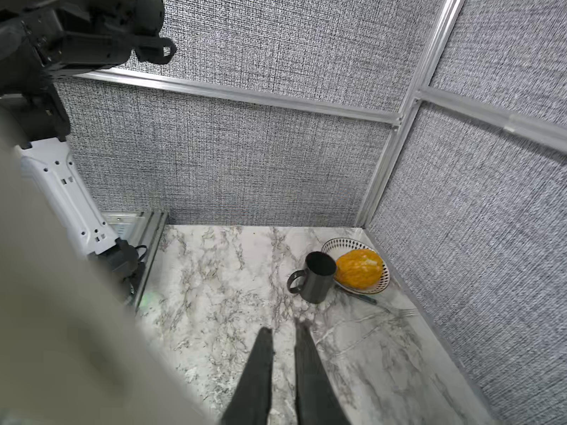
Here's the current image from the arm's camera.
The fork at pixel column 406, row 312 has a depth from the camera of 649 millimetres.
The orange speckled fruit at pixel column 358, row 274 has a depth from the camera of 647 millimetres.
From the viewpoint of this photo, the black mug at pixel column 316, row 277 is 572 millimetres away.
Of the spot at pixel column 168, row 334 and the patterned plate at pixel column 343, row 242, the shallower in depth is the spot at pixel column 168, row 334.
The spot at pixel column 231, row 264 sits 673 millimetres from the camera.
